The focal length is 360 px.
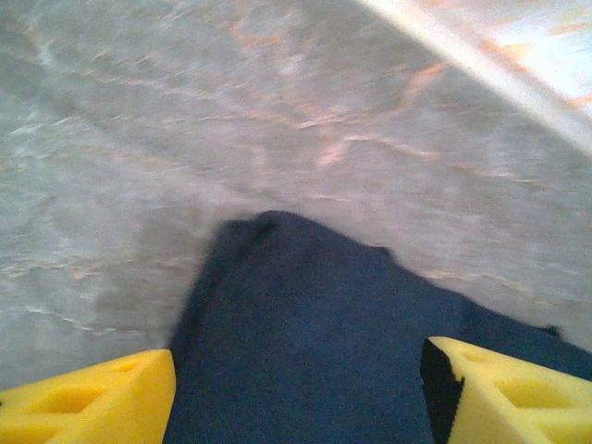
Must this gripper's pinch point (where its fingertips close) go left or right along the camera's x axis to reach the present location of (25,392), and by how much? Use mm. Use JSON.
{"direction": "left", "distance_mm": 52}

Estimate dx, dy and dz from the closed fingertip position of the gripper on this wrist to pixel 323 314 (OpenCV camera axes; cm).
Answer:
(1.5, 1.3, 9.4)

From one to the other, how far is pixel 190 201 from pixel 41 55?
0.282 feet

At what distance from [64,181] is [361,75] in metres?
0.157

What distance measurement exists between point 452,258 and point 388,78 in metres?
0.114

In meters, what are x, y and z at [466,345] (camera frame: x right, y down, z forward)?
(0.041, 0.029, 0.085)

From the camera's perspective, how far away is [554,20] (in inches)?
8.32

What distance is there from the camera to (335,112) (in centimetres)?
19.6

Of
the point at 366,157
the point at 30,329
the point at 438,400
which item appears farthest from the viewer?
the point at 366,157

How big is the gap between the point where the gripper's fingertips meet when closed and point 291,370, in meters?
0.096

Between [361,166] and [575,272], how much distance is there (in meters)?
0.186

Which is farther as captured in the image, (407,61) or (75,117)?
(407,61)

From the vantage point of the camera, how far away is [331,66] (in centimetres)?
19.5

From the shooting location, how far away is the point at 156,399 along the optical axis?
0.082 m

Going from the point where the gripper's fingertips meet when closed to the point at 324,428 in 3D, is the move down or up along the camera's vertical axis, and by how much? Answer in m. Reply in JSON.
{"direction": "down", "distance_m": 0.072}

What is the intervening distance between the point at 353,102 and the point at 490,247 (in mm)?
129

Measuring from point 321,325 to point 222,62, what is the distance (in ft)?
0.459

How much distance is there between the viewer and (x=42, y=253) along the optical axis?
6.07 inches

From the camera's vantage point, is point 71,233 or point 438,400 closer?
point 438,400

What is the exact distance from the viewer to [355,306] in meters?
0.194

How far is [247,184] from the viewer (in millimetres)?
182

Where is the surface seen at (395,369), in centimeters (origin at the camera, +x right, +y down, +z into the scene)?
(5.7, 8.1, 20.0)

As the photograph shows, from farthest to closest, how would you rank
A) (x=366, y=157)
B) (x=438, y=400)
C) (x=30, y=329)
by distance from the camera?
(x=366, y=157), (x=30, y=329), (x=438, y=400)

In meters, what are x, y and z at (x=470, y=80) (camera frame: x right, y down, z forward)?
(0.111, -0.088, 0.225)

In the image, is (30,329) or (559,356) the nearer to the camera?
(30,329)

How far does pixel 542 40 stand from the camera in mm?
226

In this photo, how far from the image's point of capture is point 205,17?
174 millimetres
